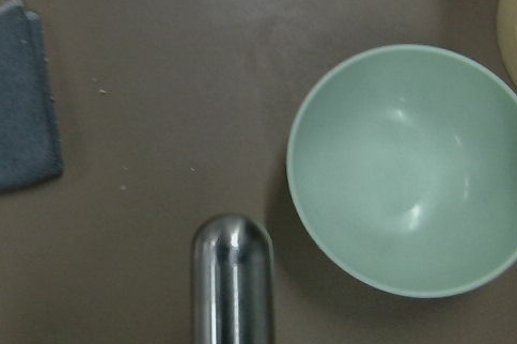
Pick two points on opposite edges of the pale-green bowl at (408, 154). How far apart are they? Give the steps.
Actual size ~ 13.3 cm
Edge pixels: (409, 45), (409, 295)
Size in pixels = 295 - 45 = 250 px
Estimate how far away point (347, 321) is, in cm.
29.8
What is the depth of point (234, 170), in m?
0.32
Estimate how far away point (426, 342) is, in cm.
29.4
